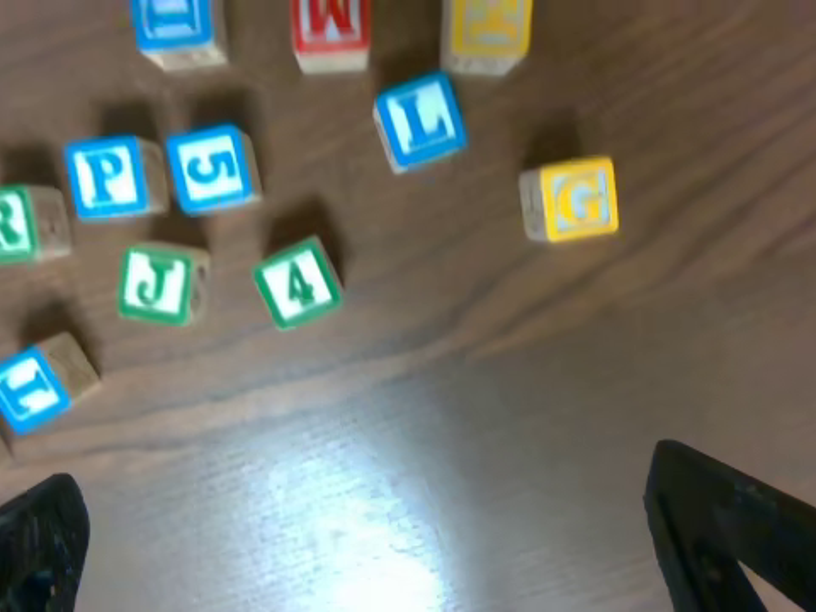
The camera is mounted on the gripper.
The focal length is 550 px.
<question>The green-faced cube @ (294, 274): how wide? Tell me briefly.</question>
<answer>The breadth of the green-faced cube @ (294, 274) is about 0.032 m.</answer>
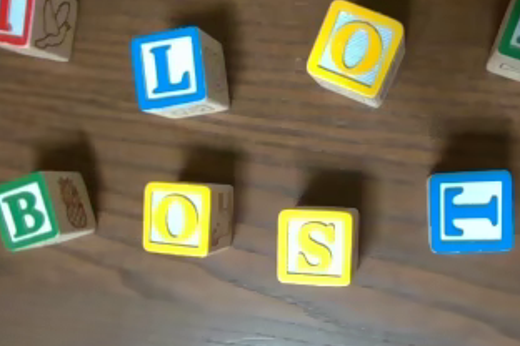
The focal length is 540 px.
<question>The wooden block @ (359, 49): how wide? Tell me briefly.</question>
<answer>The breadth of the wooden block @ (359, 49) is about 0.033 m.</answer>
